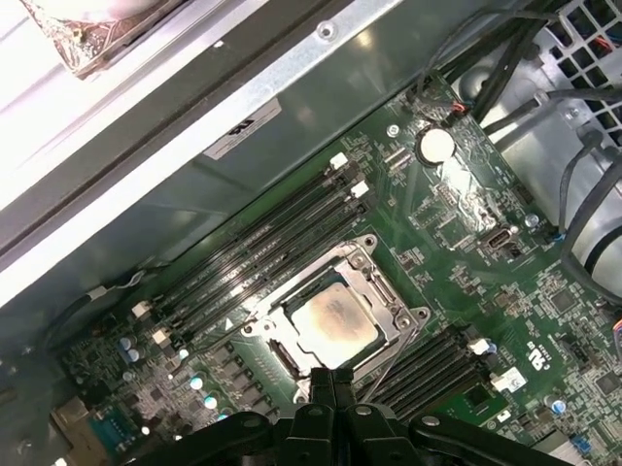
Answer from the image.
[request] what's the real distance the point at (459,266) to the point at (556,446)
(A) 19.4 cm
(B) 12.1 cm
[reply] (B)
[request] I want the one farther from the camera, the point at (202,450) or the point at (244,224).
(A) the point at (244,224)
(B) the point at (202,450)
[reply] (A)
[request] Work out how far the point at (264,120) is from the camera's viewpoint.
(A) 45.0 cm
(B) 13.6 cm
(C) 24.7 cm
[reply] (B)
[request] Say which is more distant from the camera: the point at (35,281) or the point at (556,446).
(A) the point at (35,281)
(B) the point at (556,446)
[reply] (B)
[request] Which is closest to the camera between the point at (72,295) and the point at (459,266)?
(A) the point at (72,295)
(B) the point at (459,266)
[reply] (A)
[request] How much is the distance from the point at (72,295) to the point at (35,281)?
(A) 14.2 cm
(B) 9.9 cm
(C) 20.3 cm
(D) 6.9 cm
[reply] (B)
